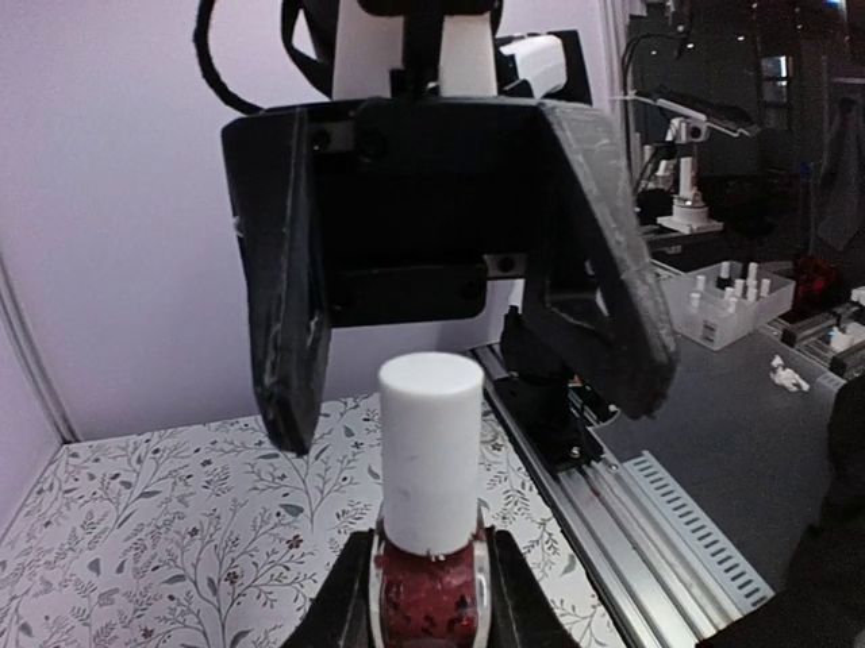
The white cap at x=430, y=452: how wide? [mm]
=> 14 mm
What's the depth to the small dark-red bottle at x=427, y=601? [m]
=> 0.065 m
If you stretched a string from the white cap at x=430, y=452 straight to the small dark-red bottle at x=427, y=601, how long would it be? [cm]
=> 2.7 cm
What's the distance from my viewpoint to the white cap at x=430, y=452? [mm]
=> 62 mm
